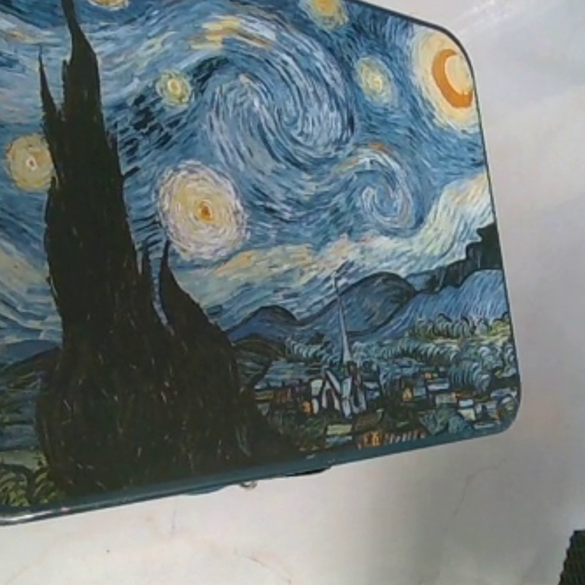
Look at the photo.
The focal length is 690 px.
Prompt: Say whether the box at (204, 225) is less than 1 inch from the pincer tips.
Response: No.

